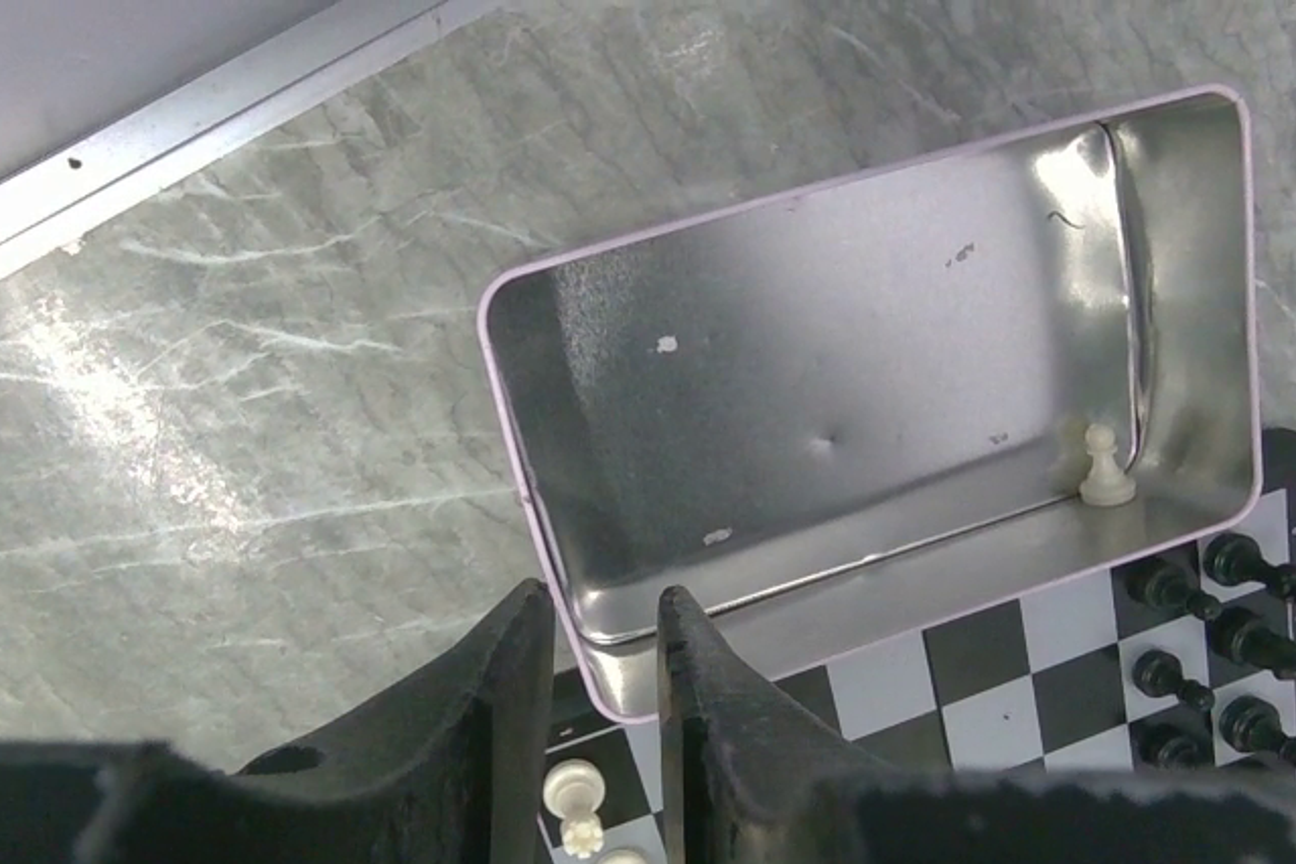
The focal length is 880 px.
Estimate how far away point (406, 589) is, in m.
0.250
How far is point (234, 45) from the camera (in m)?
0.210
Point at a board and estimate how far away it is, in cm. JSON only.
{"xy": [998, 690], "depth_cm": 27.6}
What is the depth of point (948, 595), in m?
0.256
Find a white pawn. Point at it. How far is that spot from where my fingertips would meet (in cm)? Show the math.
Where the fingertips would meet: at (604, 595), depth ≈ 14.9 cm
White pawn: at (1106, 487), depth ≈ 26.9 cm
Forward = object depth − fingertip depth = 26.9 − 14.9 = 12.0 cm
Right of the fingertips ≈ 15.0 cm
Down from the fingertips ≈ -1.9 cm
Straight-line distance = √(forward² + right² + down²) = √(12.0² + 15.0² + (-1.9)²) = 19.3 cm
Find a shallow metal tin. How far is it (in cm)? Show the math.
Location: (806, 376)
Opposite edges: (526, 508), (1250, 301)
Size in the image = √((1250 − 526)² + (508 − 301)²) = 753 px
Actual size ≈ 20.1 cm
Depth = focal length × actual size / size in the image = 880 × 20.1 / 753 = 23.5 cm
